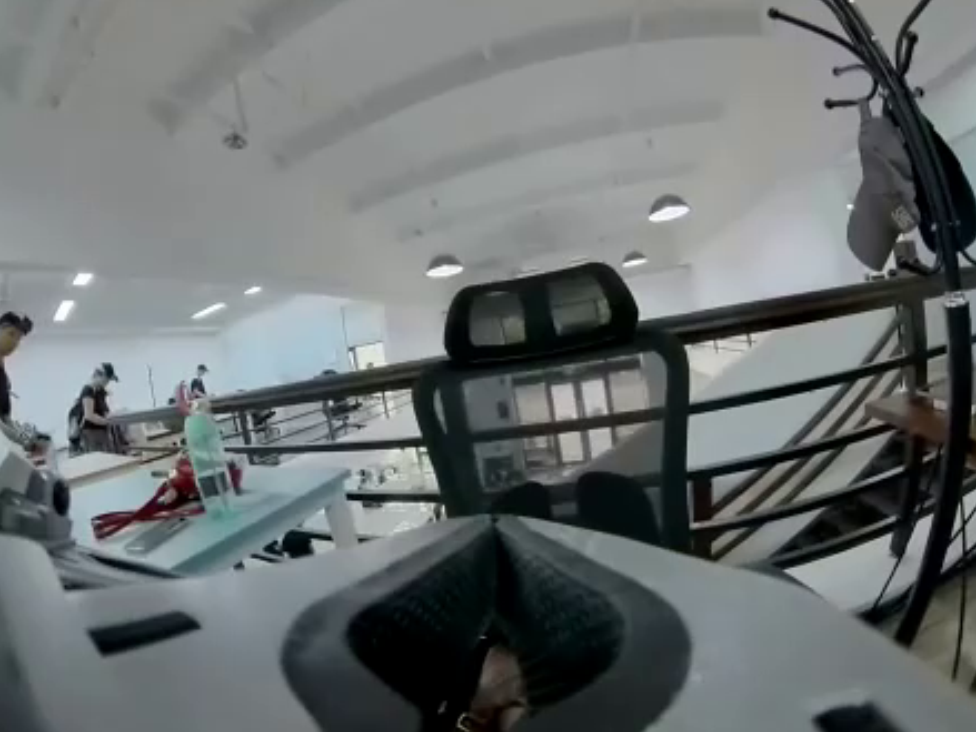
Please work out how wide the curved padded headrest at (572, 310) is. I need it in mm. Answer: The width across the curved padded headrest at (572, 310) works out to 164 millimeters.
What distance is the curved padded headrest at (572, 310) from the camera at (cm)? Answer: The curved padded headrest at (572, 310) appears at a camera distance of 62.1 centimeters.
